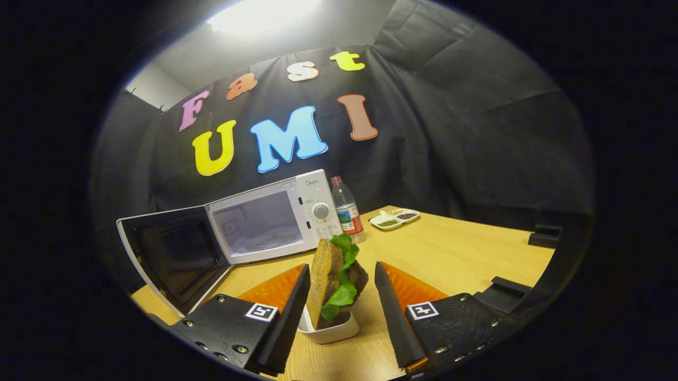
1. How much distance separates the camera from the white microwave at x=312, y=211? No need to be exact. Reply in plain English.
The distance from the camera to the white microwave at x=312, y=211 is 432 millimetres.
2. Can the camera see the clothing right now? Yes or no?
No
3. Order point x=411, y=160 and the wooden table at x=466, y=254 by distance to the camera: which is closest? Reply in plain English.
Of point x=411, y=160 and the wooden table at x=466, y=254, the shallower in depth is the wooden table at x=466, y=254.
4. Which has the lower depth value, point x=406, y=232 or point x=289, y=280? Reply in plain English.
Between point x=289, y=280 and point x=406, y=232, the nearer to the camera turns out to be point x=289, y=280.
